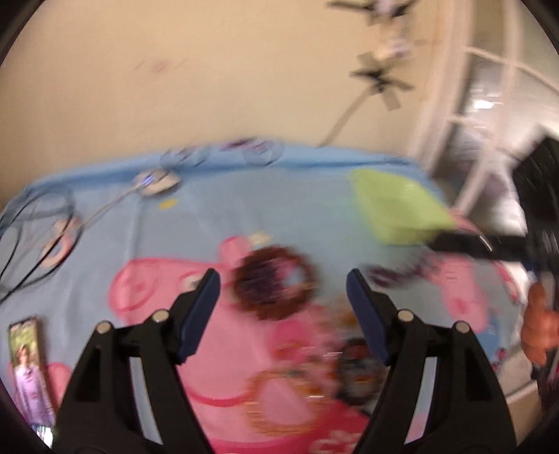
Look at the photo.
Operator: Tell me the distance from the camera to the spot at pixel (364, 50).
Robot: 36.4 centimeters
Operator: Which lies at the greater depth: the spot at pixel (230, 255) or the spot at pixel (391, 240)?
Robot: the spot at pixel (391, 240)
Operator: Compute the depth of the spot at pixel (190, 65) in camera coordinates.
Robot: 28.5 centimeters
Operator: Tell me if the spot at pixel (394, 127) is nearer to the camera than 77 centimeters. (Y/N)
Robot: Y
